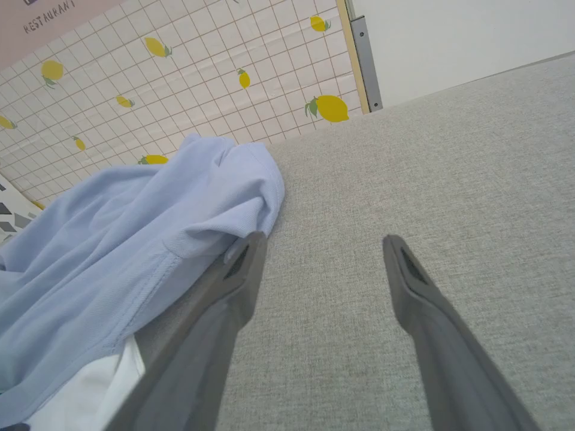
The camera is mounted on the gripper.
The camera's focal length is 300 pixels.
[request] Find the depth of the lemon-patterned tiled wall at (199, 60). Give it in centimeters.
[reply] 78.3
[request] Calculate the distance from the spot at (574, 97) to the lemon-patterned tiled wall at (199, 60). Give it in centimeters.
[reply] 79.4
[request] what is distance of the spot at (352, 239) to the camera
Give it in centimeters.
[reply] 19.5
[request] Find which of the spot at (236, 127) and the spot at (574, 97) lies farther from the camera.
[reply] spot at (236, 127)
